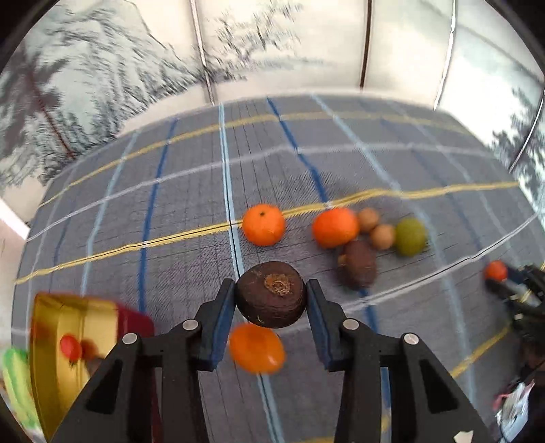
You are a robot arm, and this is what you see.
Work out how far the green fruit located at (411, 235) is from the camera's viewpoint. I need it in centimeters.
16.3
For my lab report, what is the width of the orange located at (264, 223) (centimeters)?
3.9
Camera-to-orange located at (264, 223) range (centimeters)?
18.0
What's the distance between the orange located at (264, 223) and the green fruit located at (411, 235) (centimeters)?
13.7
